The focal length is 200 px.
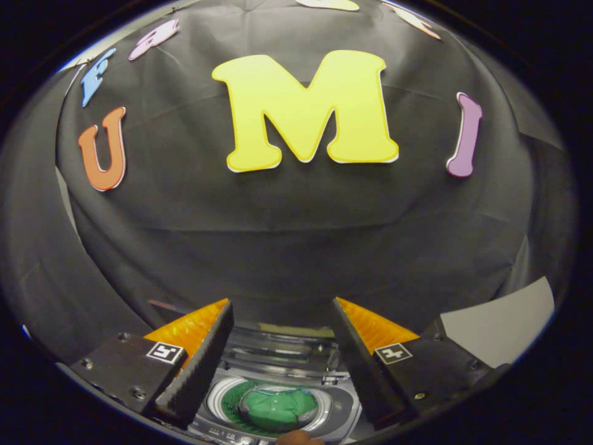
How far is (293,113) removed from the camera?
0.33 m

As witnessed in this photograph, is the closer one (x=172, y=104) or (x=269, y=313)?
(x=172, y=104)

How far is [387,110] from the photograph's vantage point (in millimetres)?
313

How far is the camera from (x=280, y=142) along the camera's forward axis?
0.37 metres

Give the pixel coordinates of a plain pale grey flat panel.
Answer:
[503,324]

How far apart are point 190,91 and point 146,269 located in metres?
0.74

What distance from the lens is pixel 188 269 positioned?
58.5 centimetres

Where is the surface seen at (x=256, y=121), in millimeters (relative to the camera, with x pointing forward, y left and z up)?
(342, 77, 231)

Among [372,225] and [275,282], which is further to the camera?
[275,282]

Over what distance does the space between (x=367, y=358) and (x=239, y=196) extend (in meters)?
0.43

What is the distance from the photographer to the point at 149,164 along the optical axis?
39.9cm

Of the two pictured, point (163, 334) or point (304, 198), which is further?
point (304, 198)

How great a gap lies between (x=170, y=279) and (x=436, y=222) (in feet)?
3.02

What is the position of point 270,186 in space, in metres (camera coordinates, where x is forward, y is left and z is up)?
(0.423, 0.055, 0.088)

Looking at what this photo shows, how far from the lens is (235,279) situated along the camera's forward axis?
59.1 cm

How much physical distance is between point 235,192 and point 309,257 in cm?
27.0

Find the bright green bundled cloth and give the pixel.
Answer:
(280, 406)

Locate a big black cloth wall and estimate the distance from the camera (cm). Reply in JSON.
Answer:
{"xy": [280, 246], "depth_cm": 51.1}

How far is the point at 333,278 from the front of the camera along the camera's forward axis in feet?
1.86

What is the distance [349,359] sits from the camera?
0.09m
